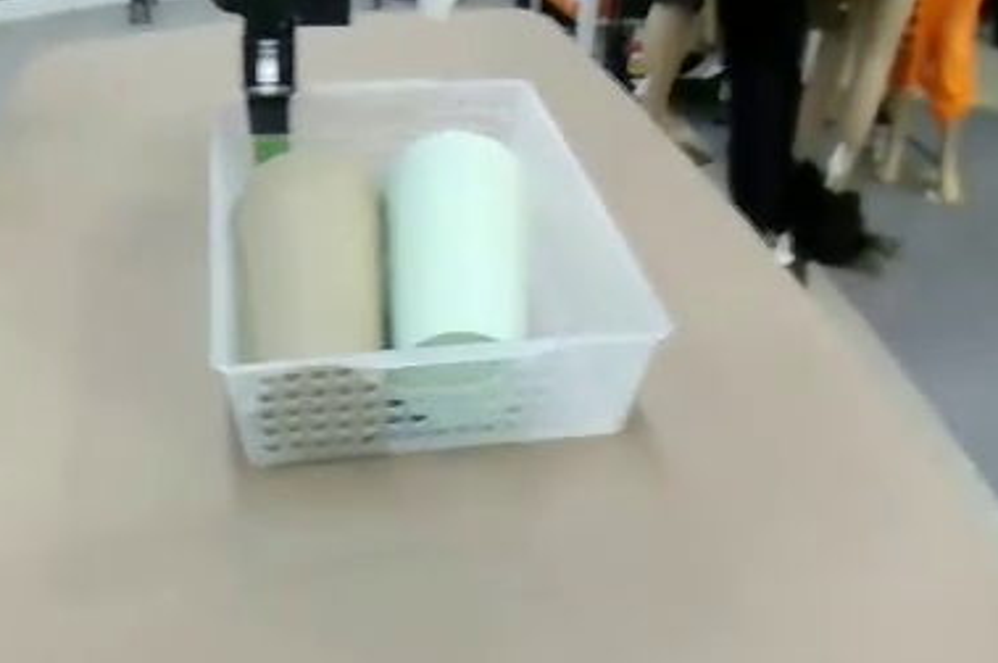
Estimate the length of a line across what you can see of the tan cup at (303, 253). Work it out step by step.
Real span ≈ 7.3 cm
Edge pixels: (239, 255), (381, 251)
Span in the image = √((381 − 239)² + (255 − 251)²) = 142 px
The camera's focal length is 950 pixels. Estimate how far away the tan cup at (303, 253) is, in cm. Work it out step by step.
Depth = focal length × real span ÷ span in the image = 950 × 7.3 ÷ 142 = 48.8 cm
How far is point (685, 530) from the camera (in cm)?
43.6
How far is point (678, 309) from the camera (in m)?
0.56
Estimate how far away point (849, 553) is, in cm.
42.0
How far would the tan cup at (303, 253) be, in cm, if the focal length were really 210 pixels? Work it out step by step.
Depth = focal length × real span ÷ span in the image = 210 × 7.3 ÷ 142 = 10.8 cm
